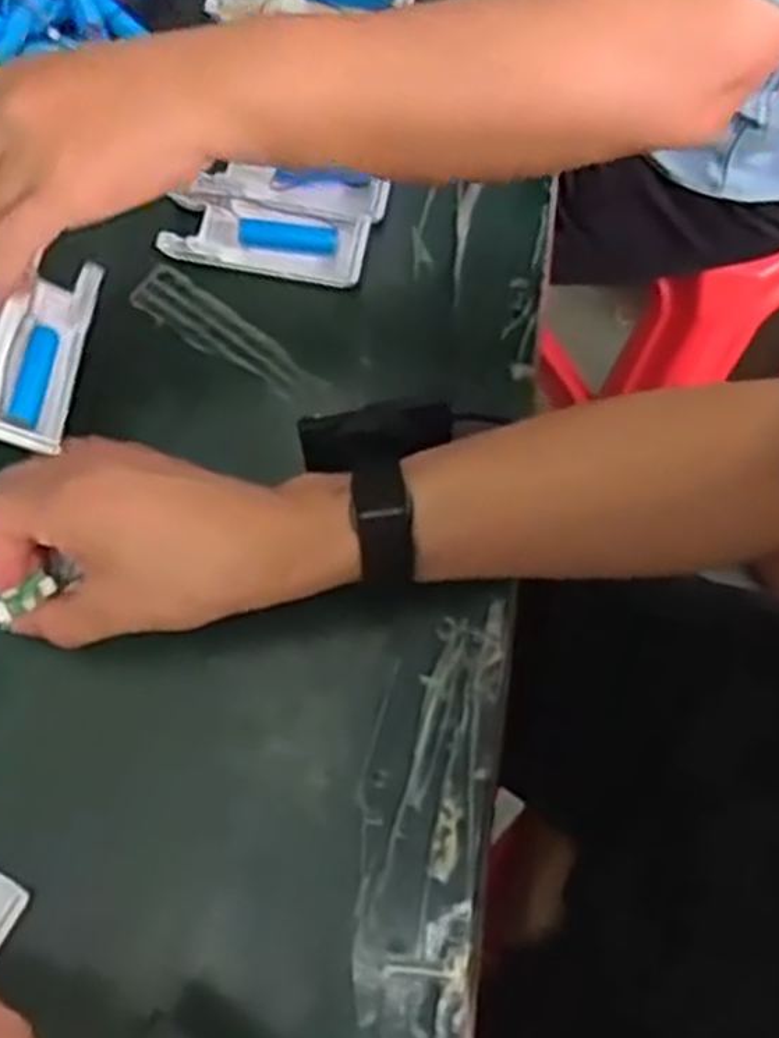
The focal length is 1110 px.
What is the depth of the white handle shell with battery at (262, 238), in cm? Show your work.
Edges: (157, 235), (363, 269)
Actual size ≈ 10.8 cm
Size in the image = √((363 - 157)² + (269 - 235)²) = 209 px
Distance = focal length · actual size / size in the image = 1110 · 10.8 / 209 = 57.4 cm
